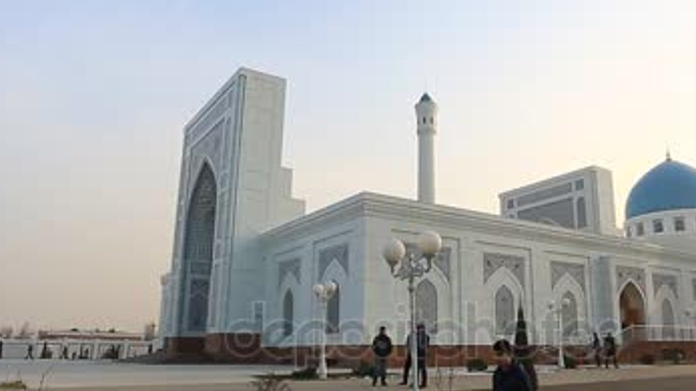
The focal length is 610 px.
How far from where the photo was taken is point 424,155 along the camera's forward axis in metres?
40.6

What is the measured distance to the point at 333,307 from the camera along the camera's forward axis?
27.9 meters

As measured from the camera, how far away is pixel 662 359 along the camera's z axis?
3326cm

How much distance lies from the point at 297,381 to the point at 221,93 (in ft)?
80.0

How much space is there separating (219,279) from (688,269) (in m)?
29.0

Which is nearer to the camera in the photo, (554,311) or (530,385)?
(530,385)

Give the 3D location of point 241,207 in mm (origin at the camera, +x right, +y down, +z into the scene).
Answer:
(-5773, 726, 35047)

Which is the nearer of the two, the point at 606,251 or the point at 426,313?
the point at 426,313

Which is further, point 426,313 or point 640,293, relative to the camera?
point 640,293

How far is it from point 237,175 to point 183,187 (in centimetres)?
980

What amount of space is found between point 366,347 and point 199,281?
1877cm

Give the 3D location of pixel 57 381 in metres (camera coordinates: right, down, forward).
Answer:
(-7.84, 5.13, 17.71)

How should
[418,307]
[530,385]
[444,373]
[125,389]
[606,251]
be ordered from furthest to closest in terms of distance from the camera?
[606,251] → [418,307] → [444,373] → [125,389] → [530,385]

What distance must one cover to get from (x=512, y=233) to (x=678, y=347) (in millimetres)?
14243

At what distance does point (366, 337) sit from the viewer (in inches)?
984

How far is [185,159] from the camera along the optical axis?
44398mm

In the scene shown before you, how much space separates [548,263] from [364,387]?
18.5m

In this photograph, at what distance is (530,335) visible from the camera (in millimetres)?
29758

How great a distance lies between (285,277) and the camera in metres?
32.5

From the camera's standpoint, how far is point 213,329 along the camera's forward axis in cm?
3400

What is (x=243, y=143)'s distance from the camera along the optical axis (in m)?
35.5

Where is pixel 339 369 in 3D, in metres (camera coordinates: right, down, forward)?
(-0.26, 6.90, 24.14)

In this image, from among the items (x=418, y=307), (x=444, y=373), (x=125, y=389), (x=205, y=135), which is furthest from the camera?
(x=205, y=135)
